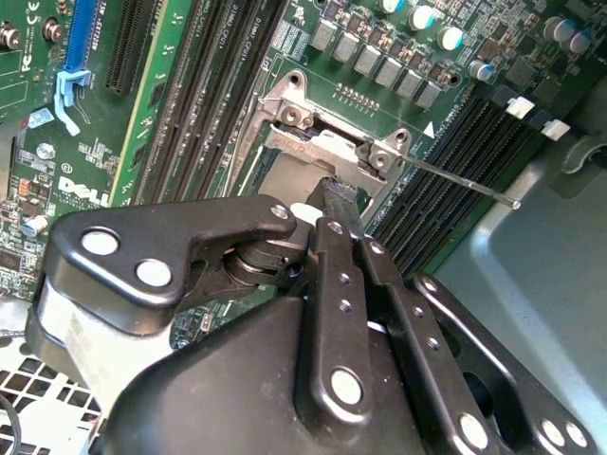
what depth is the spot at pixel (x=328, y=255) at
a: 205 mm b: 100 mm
b
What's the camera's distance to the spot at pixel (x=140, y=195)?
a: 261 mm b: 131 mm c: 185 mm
c
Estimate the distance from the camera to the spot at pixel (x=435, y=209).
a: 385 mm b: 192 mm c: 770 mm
b
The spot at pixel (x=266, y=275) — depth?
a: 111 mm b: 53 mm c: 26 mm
a
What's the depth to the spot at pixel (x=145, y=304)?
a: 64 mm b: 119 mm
a
